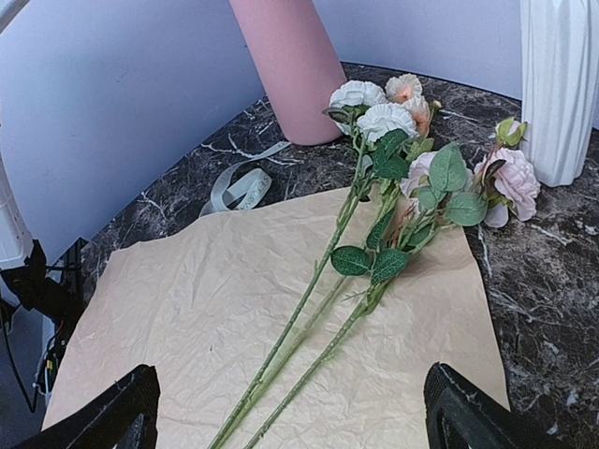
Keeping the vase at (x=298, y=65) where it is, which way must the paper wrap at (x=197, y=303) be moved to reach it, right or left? right
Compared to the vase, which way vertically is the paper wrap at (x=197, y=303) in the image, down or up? down
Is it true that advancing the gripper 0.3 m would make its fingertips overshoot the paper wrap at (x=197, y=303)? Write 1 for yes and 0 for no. 1
